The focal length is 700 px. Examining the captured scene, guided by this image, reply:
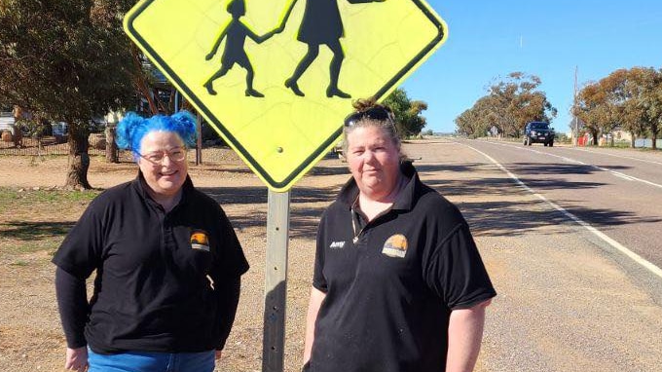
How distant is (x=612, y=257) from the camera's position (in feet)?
31.5

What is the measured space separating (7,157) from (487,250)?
25.2 m

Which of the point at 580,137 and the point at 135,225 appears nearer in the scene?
the point at 135,225

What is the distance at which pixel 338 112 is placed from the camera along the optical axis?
97.8 inches

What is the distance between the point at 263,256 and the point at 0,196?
30.9 feet

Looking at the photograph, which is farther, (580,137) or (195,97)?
(580,137)

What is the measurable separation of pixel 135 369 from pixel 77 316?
1.00ft

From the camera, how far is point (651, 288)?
25.6ft

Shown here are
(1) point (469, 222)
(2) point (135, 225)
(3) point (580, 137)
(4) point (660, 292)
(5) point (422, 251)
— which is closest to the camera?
(5) point (422, 251)

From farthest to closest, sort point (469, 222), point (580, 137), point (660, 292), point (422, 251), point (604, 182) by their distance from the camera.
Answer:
point (580, 137), point (604, 182), point (469, 222), point (660, 292), point (422, 251)

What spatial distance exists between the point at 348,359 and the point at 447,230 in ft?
1.79

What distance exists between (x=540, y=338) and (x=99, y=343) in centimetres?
430

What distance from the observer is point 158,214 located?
256 cm

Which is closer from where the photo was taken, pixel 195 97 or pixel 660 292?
pixel 195 97

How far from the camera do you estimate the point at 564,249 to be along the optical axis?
1019 centimetres

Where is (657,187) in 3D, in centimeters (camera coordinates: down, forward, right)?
(4, 1971, 915)

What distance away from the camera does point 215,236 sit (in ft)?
8.83

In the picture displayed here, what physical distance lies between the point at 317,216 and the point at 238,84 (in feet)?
36.6

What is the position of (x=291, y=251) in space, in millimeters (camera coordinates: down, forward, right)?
(923, 9775, -554)

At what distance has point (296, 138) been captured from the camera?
8.13 ft

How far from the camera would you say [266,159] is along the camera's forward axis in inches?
98.1

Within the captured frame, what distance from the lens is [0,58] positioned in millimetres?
11512

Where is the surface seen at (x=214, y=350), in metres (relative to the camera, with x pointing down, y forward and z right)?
(0.65, 2.75, -0.46)
